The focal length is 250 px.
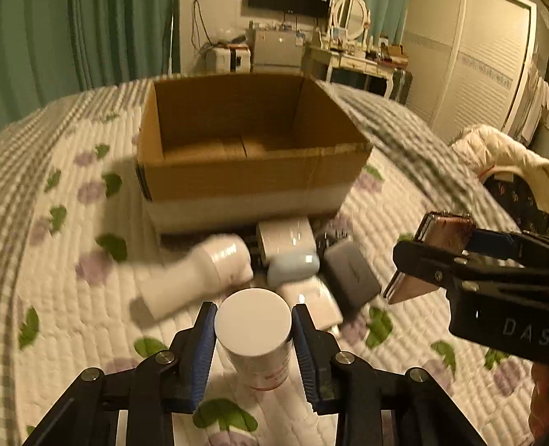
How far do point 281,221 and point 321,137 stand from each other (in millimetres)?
144

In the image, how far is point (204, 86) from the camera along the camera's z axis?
0.964ft

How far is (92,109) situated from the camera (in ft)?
1.327

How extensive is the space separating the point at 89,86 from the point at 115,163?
2130 millimetres

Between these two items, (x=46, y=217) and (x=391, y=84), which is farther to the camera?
(x=391, y=84)

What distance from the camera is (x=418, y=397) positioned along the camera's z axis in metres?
0.050

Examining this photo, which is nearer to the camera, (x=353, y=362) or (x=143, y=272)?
(x=353, y=362)

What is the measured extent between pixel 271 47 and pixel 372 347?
79.33 inches

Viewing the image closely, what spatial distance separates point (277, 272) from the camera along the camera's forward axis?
8.75 inches

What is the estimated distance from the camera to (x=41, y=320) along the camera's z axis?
14.3 cm

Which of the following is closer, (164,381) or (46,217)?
(164,381)

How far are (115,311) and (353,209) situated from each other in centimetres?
29.4

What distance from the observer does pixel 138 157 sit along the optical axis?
172mm

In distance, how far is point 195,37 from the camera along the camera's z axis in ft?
5.347

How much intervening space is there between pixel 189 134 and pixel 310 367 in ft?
1.160

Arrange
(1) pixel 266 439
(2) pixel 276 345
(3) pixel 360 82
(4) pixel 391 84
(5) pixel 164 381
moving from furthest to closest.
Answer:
(3) pixel 360 82, (4) pixel 391 84, (1) pixel 266 439, (2) pixel 276 345, (5) pixel 164 381

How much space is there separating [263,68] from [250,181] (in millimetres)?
1898

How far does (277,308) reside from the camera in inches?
4.02

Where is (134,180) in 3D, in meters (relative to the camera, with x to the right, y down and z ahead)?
(-0.179, -0.058, 0.289)

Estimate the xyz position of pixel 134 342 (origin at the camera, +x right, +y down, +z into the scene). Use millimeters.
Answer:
(-111, 94, 164)

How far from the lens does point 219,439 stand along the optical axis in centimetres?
12.5

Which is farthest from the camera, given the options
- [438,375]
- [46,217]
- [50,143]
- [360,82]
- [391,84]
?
[360,82]

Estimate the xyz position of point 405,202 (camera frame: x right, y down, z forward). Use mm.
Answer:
(191, -33, 332)
